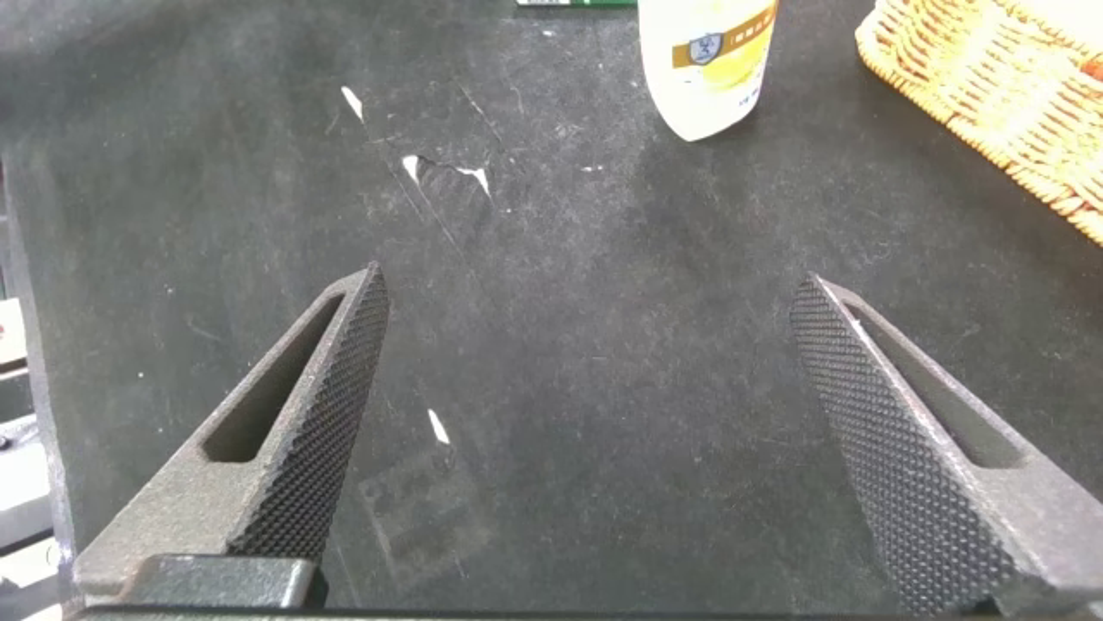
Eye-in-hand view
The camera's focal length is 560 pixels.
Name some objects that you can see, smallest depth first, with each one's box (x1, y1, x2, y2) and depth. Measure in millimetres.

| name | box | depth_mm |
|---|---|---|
| wicker basket | [857, 0, 1103, 245] | 214 |
| white yellow bottle | [639, 0, 777, 141] | 233 |

